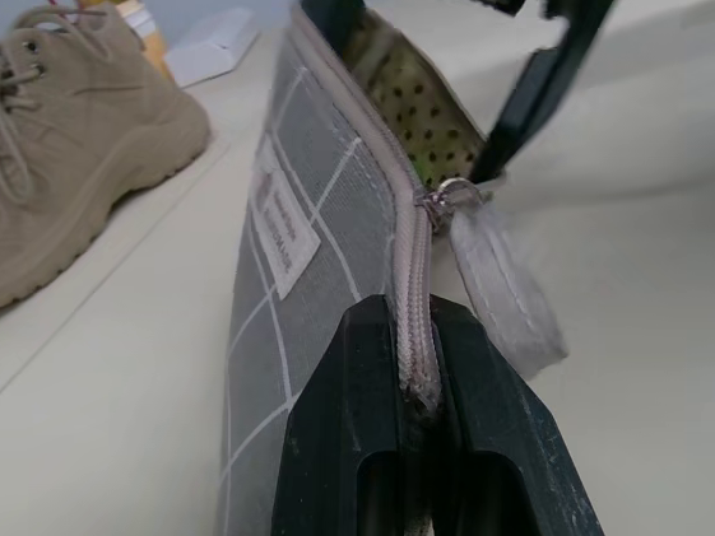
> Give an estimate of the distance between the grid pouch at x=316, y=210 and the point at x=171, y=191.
around 28.5 cm
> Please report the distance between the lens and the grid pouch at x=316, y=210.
around 13.1 cm
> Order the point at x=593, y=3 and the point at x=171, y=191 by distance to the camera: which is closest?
the point at x=593, y=3
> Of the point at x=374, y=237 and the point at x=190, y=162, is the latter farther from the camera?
yes
